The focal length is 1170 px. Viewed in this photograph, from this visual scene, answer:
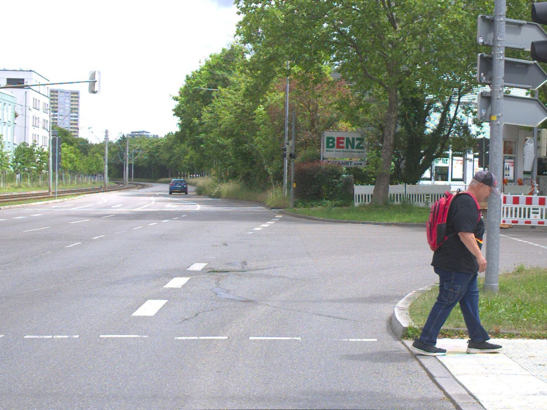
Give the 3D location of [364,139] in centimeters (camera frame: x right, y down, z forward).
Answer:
(427, -308, 5514)

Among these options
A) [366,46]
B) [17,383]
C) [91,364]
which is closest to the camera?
[17,383]

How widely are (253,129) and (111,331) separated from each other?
192ft

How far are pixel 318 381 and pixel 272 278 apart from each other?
331 inches

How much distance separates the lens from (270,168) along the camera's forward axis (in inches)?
2764

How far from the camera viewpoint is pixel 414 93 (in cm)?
4976

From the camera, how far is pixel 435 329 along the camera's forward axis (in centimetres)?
985

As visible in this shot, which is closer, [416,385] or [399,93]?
[416,385]

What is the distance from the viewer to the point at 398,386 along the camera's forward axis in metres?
8.77

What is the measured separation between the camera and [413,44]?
4359 cm

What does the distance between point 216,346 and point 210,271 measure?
313 inches

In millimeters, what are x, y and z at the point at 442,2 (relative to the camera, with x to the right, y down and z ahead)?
(5644, -6709, 39013)

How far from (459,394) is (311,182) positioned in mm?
45212

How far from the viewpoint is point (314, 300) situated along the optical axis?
14.5 meters

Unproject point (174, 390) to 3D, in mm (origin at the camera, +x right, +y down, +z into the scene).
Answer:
(-730, 1351, 8612)

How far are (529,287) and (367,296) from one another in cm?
226

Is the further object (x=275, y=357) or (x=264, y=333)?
(x=264, y=333)

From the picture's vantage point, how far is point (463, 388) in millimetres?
8570

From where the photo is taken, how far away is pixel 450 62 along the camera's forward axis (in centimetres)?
4148

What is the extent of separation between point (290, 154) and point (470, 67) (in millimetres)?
16319

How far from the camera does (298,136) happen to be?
57.8 meters

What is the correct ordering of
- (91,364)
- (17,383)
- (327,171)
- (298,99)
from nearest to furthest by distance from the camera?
1. (17,383)
2. (91,364)
3. (327,171)
4. (298,99)
